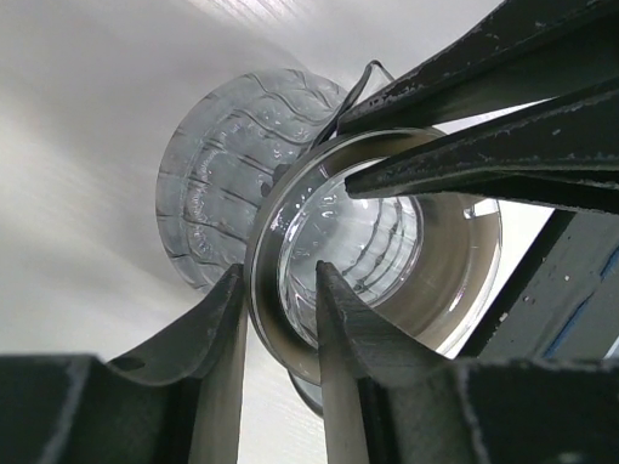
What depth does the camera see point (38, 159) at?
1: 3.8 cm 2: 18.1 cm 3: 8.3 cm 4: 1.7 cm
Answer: 2: 18.1 cm
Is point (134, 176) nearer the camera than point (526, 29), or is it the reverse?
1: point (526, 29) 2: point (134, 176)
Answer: 1: point (526, 29)
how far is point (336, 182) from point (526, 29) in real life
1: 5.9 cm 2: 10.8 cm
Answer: 1: 5.9 cm
